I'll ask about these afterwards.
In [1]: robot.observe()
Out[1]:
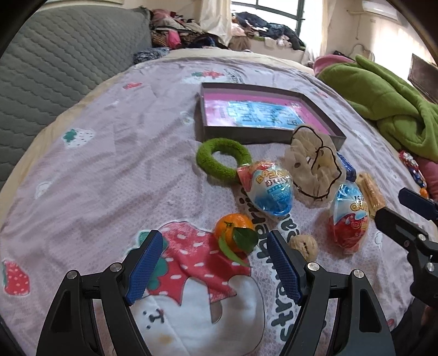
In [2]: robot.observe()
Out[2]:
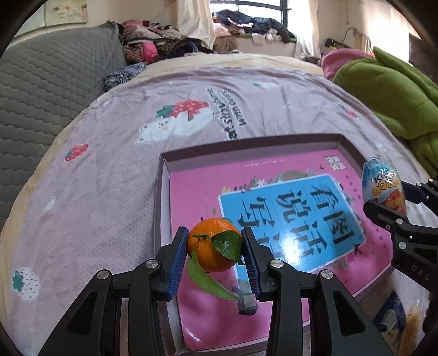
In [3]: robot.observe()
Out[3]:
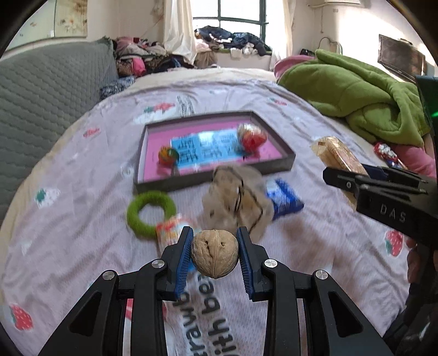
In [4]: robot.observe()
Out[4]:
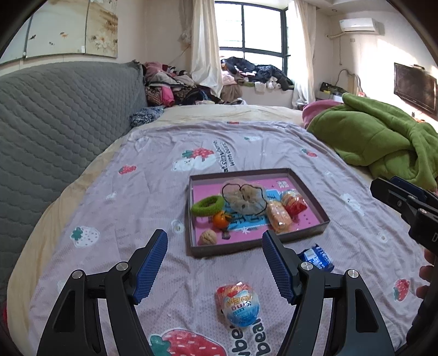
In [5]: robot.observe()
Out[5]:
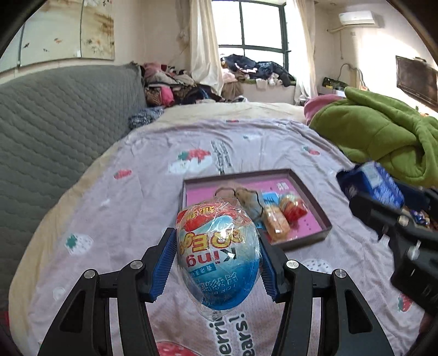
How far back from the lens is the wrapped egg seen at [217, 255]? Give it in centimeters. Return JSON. {"answer_cm": 7.8}
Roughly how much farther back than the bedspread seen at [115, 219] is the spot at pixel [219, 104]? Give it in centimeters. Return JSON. {"answer_cm": 105.0}
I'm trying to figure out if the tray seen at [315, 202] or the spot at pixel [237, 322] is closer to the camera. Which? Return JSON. {"answer": "spot at pixel [237, 322]"}
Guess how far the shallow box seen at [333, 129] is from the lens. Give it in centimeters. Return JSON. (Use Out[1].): {"answer_cm": 30.9}
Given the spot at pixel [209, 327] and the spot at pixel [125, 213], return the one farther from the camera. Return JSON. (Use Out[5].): {"answer": "spot at pixel [125, 213]"}
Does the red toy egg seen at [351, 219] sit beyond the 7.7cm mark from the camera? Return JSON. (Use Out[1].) {"answer": true}
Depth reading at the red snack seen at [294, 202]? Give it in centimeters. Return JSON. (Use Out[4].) {"answer_cm": 33.9}
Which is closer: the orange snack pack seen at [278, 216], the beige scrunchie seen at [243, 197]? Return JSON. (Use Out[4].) {"answer": "orange snack pack"}
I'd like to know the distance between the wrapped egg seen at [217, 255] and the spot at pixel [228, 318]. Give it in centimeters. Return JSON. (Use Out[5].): {"answer_cm": 19.9}
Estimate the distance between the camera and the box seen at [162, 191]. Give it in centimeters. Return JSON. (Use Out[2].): {"answer_cm": 18.3}
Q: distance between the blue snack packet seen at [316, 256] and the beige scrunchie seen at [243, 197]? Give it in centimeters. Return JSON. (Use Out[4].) {"answer_cm": 20.8}
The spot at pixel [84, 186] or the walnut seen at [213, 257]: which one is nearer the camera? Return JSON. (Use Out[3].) {"answer": "walnut seen at [213, 257]"}
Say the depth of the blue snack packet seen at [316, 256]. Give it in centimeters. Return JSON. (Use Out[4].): {"answer_cm": 24.5}
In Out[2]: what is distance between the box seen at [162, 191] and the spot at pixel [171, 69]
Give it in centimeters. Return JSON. {"answer_cm": 88.5}
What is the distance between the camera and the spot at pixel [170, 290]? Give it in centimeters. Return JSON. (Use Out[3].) {"answer_cm": 6.1}
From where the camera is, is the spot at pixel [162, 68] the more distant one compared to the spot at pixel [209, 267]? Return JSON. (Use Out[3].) {"answer": true}
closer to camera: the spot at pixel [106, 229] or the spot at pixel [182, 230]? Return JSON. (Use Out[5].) {"answer": "spot at pixel [182, 230]"}
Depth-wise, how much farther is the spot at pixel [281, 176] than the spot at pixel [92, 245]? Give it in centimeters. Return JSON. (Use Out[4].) {"answer_cm": 20.0}
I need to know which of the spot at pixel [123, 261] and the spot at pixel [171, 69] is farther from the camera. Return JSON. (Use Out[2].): {"answer": "spot at pixel [171, 69]"}
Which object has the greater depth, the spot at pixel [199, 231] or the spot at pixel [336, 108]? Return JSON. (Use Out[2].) {"answer": "spot at pixel [336, 108]"}
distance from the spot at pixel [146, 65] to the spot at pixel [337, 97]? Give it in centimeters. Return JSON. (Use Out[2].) {"answer_cm": 136.0}
